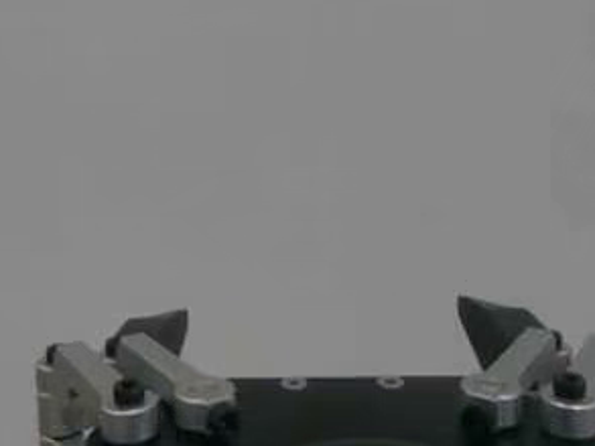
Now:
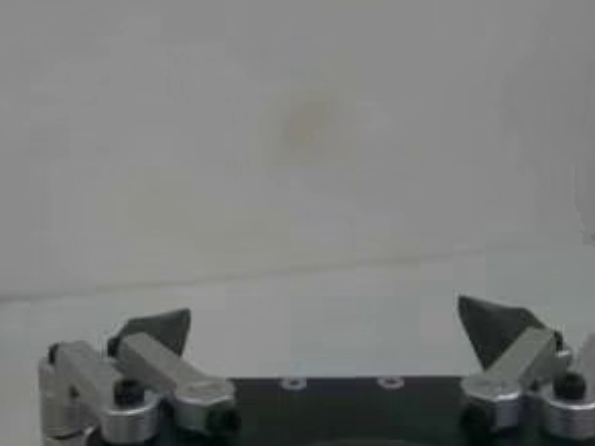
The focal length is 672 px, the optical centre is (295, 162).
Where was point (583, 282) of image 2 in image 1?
out of view
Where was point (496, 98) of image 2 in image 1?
out of view
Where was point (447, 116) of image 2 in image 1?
out of view
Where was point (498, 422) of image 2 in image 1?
on the gripper
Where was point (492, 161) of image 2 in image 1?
out of view
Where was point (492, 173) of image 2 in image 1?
out of view
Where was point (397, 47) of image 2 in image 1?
out of view
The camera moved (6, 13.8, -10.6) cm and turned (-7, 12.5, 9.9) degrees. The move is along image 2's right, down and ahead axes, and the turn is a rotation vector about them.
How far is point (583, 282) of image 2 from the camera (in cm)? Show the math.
Same point in image 1: out of view, so can't triangulate
Depth by eye ≈ 56.0 cm
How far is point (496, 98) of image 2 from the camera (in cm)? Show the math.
Same point in image 1: out of view, so can't triangulate
Depth by eye ≈ 59.9 cm
